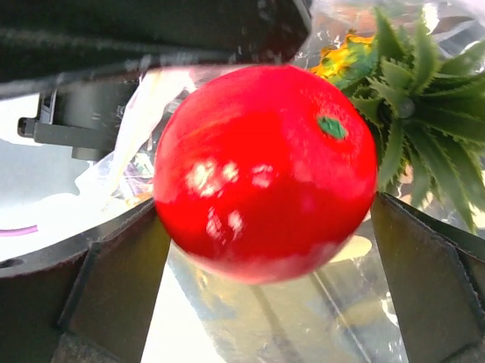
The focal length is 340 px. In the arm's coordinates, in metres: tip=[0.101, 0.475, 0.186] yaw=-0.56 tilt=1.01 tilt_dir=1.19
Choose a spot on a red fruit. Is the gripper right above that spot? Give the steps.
Red fruit: at (261, 192)
Spot straight below the gripper: (272, 201)
Offset right in the picture ≈ 0.012 m (measured parallel to the ground, though from here the point appears left of the landing spot)
Offset up in the picture ≈ 0.003 m
Picture right, in the arm's axes = (cos(yaw), sin(yaw)) = (cos(-0.56), sin(-0.56)) = (0.847, -0.531)
Picture up, in the arm's axes = (-sin(yaw), cos(yaw)) = (0.531, 0.847)
Move = offset right × picture right + offset up × picture up = 0.012 × (0.847, -0.531) + 0.003 × (0.531, 0.847) = (0.012, -0.004) m
Goal = tip + move = (0.101, 0.475) + (0.012, -0.004) = (0.113, 0.471) m
Distance to move = √(0.012² + (-0.004)²) = 0.013 m
Lined up (within 0.02 m)? 0.013 < 0.02, so yes
